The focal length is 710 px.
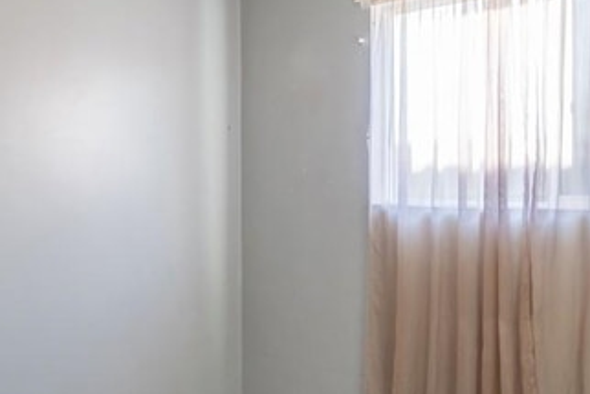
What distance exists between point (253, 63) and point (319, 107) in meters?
0.49

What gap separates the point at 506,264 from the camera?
2754 mm

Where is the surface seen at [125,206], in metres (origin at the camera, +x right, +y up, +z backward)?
(-0.76, -0.04, -3.10)

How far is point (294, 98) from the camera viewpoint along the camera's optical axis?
11.3ft

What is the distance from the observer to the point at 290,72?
11.3ft

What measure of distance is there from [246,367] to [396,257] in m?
1.11

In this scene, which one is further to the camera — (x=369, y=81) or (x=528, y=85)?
(x=369, y=81)

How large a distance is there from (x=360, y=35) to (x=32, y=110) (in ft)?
4.83

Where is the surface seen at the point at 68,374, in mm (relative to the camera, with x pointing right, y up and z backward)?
(-934, -732, -2880)

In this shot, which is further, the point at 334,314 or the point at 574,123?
the point at 334,314

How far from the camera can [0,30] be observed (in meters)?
2.60

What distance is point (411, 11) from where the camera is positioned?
2994 mm

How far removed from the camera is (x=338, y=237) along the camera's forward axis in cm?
332

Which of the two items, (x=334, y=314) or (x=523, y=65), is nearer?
(x=523, y=65)

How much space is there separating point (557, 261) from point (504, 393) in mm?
532

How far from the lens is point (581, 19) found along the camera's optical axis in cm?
258

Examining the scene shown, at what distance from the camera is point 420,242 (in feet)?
9.88

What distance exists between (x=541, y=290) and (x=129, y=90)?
188 cm

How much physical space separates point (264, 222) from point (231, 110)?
0.60m

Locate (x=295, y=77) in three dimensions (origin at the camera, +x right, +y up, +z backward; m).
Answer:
(0.00, 0.58, -3.43)

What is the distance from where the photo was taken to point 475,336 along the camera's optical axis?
2.86 metres
